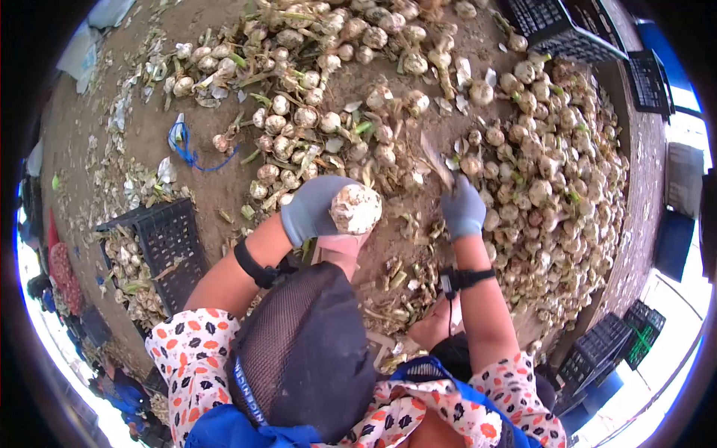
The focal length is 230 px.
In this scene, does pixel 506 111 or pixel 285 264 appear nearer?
pixel 285 264

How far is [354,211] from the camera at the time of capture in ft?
0.880

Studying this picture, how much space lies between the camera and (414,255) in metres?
0.586

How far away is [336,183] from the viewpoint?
0.316 meters

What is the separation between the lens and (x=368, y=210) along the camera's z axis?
0.909 feet

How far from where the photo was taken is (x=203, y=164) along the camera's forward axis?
0.484m

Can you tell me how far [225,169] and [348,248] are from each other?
15.04 inches

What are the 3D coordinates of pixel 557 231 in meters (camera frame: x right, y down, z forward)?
(0.505, 0.013, 0.461)

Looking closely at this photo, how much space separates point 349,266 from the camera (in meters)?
0.495

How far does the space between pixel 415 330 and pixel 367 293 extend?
0.192 m

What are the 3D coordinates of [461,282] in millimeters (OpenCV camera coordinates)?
(170, 102, 388)

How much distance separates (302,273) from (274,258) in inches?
2.06

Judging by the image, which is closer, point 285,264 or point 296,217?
point 296,217

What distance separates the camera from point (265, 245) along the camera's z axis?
29.7 cm

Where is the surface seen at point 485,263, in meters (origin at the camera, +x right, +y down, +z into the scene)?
(0.217, 0.068, 0.384)

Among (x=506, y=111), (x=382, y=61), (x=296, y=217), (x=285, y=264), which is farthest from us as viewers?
(x=506, y=111)

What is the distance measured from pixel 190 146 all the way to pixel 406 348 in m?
0.937

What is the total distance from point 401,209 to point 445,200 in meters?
0.110

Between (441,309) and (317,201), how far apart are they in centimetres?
47.9

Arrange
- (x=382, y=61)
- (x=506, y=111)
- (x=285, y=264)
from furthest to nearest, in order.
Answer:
1. (x=506, y=111)
2. (x=382, y=61)
3. (x=285, y=264)

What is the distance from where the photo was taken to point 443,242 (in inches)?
22.68

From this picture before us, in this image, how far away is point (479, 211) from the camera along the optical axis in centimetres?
41.8

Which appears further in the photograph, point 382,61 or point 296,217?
point 382,61
